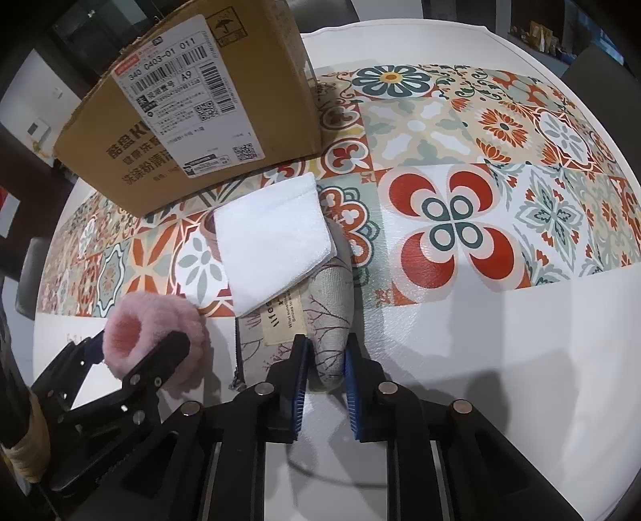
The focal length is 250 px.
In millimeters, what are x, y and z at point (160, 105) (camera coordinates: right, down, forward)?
(-109, -113, 106)

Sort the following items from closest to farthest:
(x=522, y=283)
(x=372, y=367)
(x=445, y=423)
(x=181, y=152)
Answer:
1. (x=445, y=423)
2. (x=372, y=367)
3. (x=522, y=283)
4. (x=181, y=152)

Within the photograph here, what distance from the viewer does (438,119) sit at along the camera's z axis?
168 mm

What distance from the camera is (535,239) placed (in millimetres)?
119

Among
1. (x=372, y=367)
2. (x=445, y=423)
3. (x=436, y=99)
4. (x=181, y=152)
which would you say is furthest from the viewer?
(x=436, y=99)

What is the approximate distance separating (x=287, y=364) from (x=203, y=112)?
0.161 meters

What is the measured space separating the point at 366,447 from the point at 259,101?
8.50 inches

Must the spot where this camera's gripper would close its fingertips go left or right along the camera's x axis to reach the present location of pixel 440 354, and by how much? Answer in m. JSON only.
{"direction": "right", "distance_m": 0.061}

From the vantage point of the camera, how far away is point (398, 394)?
0.075 metres

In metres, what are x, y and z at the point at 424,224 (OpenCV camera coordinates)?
(0.062, -0.032, 0.143)

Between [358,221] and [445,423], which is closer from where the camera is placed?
[445,423]

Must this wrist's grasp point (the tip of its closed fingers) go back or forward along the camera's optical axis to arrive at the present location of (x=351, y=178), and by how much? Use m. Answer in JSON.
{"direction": "forward", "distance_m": 0.038}

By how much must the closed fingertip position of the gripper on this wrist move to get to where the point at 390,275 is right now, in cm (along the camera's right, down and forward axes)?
(3.7, -3.7, 0.9)

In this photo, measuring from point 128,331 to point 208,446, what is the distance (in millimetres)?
120

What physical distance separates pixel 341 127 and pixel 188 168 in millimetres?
136

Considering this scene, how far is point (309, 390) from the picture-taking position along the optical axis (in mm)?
127

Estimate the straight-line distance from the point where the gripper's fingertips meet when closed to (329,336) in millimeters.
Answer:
21

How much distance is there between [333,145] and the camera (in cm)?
18.3

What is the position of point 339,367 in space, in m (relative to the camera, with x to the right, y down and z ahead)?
(0.007, 0.042, 0.109)

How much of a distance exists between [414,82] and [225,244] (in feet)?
0.824

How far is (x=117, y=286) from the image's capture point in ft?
0.689

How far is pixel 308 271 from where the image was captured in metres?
0.115

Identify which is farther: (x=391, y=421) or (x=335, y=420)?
(x=335, y=420)

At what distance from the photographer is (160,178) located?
0.566 feet

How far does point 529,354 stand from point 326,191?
172 mm

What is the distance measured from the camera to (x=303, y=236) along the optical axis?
0.118 m
